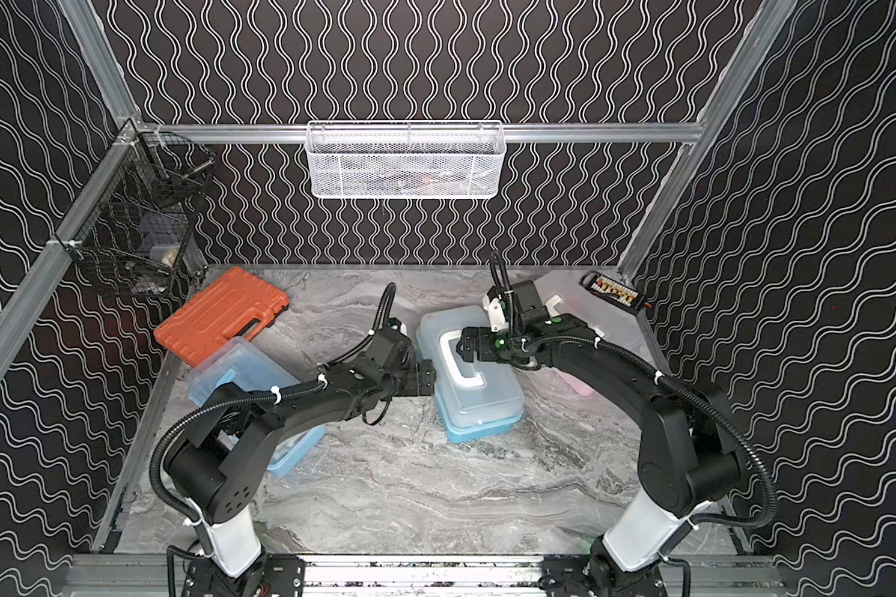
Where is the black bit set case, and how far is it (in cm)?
(606, 287), 115.6 cm
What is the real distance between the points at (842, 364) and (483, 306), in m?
0.531
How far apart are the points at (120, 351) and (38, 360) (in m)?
0.222
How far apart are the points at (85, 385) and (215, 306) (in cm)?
33.2
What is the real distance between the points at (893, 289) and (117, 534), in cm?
125.0
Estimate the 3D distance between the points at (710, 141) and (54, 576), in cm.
146.9
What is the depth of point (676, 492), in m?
0.477
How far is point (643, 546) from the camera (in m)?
0.590
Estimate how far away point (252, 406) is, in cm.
51.6
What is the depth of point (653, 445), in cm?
49.2
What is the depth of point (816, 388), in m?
0.693
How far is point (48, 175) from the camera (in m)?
0.719
